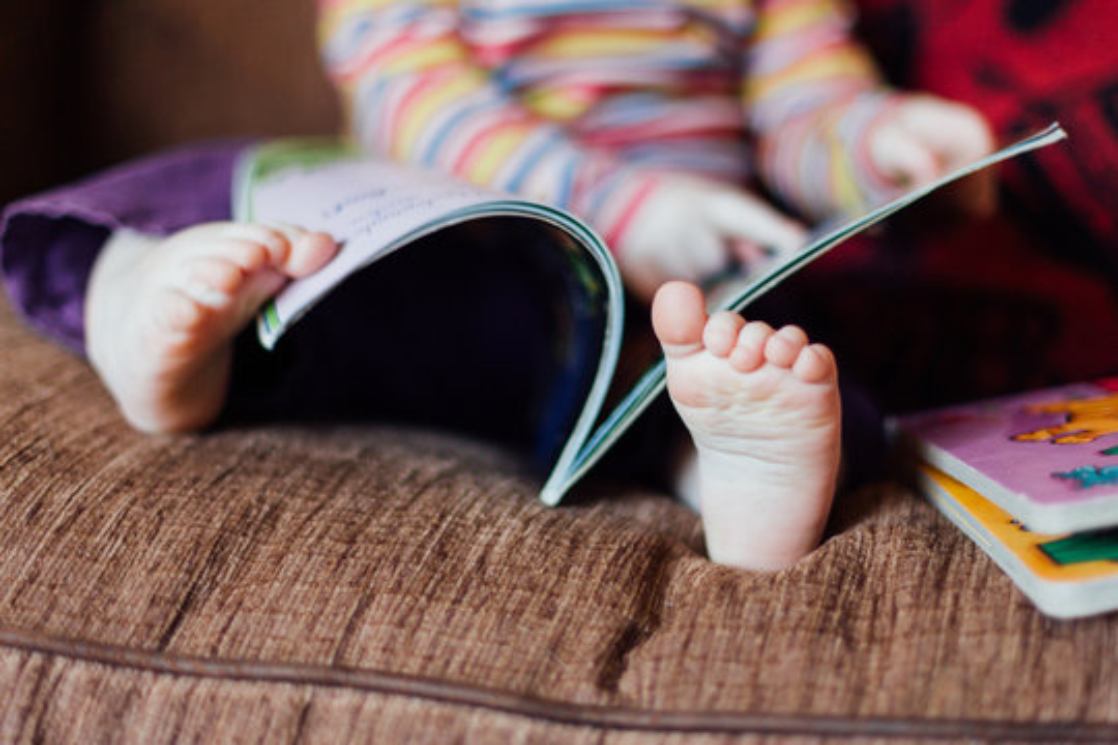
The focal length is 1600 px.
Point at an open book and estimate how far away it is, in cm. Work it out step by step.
Location: (564, 243)
Opposite edges: (234, 212), (1061, 137)
Size in the image = sqrt((1061 - 234)**2 + (212 - 137)**2) = 830 px
Actual size ~ 35.0 cm
Distance from the camera = focal length * actual size / size in the image = 1600 * 35.0 / 830 = 67.5 cm
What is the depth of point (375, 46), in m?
0.909
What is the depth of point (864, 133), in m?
0.880
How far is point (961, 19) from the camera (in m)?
0.904
